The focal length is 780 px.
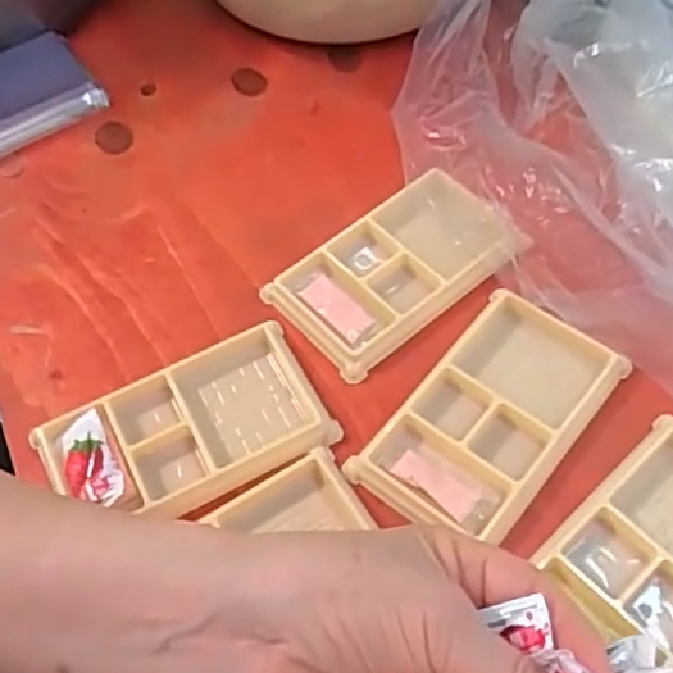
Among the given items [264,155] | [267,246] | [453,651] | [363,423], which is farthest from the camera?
[264,155]

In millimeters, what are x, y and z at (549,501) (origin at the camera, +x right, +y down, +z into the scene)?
(101, 79, 369)

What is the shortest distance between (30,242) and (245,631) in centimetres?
31.0

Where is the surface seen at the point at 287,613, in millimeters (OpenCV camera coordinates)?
(-15, 88, 244)

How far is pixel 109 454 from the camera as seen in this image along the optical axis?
0.377 meters

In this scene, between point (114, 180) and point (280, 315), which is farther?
point (114, 180)

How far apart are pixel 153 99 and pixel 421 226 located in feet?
0.707

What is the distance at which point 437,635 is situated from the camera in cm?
24.2

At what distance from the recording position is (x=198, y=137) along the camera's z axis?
1.682 ft

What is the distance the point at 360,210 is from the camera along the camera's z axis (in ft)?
1.479

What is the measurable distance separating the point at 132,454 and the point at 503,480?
17.8 centimetres

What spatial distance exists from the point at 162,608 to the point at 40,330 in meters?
0.230

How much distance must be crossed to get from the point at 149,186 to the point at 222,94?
0.093 meters

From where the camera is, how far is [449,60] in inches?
19.18

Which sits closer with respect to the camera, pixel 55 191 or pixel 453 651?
pixel 453 651

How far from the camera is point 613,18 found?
427 millimetres

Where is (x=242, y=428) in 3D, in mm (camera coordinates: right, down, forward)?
(-48, 47, 398)

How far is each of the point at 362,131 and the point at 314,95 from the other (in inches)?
1.95

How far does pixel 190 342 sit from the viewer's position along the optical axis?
0.429 meters

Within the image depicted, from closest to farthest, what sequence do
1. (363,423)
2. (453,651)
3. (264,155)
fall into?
(453,651) < (363,423) < (264,155)

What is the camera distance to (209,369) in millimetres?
409

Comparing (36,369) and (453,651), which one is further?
(36,369)

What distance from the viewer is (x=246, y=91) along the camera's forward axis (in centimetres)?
53.3
